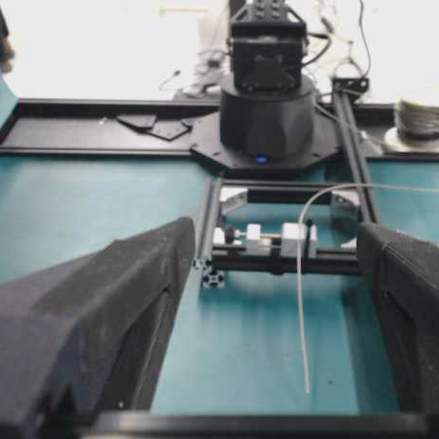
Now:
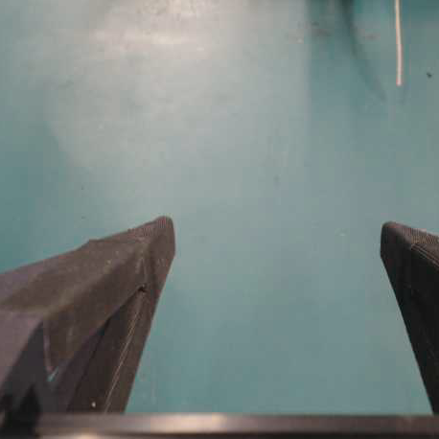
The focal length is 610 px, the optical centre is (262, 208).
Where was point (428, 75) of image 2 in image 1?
[329, 382]
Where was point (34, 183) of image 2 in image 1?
out of view
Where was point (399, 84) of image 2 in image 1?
[308, 391]
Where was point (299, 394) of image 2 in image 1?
out of view
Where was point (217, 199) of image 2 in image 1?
out of view
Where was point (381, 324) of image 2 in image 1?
out of view
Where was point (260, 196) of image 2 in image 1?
out of view
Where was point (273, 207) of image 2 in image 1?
out of view
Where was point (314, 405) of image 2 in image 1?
out of view
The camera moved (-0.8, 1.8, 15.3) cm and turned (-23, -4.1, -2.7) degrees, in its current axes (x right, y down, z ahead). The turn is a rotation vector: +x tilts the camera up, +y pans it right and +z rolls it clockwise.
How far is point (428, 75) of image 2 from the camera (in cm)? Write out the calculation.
Match in image 1: (329, 382)
Lens distortion: small
Without the rotation = (329, 382) rotated by (23, 4.1, 2.7) degrees = (369, 137)
Disparity in y = 137 - 75 = 62 px
Pixels from centre = 137 - 208 = -71 px
Depth = (focal length · move down - pixels from centre · move ahead) / disparity = (610 · 1.8 - (-71) · 15.3) / 62 = (1098 - (-1086.3)) / 62 = 2184.3 / 62 = 35.2 cm
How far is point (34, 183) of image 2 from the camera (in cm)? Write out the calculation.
Match in image 1: out of view, so can't triangulate
Depth by eye ≈ 30.0 cm
